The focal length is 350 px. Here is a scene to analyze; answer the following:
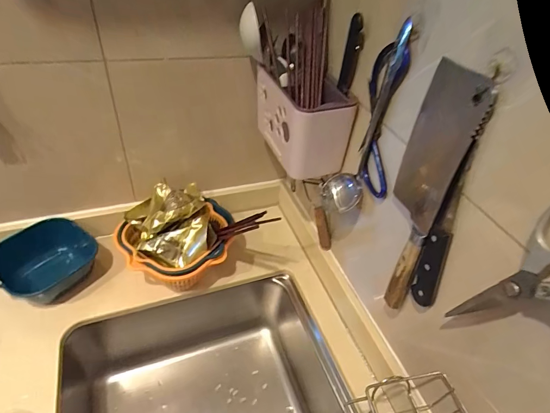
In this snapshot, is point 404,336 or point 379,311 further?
point 379,311

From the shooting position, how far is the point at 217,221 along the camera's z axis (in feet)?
2.294

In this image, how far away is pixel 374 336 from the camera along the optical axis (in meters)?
0.582

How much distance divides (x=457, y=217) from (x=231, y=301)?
21.17 inches

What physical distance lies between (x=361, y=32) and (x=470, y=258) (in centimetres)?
32.0

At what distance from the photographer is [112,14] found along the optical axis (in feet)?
2.017

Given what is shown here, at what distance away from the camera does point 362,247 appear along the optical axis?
583 millimetres

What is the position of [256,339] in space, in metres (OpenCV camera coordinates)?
(-0.041, 0.302, 0.795)

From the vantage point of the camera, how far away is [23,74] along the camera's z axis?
51.2 cm

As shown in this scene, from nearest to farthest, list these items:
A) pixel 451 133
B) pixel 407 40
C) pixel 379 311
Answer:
pixel 451 133 < pixel 407 40 < pixel 379 311

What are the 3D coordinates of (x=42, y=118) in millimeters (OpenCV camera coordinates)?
(-387, -147, 583)

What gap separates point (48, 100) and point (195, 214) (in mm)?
297

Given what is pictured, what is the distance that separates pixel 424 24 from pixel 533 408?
41.3 centimetres

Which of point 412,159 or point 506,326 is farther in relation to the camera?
point 412,159

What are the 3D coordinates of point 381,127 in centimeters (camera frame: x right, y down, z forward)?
(14.6, -10.8, 47.8)

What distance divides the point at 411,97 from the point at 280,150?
0.729 ft

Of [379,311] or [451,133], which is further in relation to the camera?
[379,311]

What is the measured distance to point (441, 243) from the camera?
40.0 centimetres

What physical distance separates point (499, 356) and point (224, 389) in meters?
0.541

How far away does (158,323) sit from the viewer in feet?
2.415

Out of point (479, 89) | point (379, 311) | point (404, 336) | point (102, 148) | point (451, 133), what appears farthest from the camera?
point (102, 148)

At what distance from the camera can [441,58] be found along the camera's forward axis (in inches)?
14.44

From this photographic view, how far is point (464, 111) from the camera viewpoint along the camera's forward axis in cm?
34.3
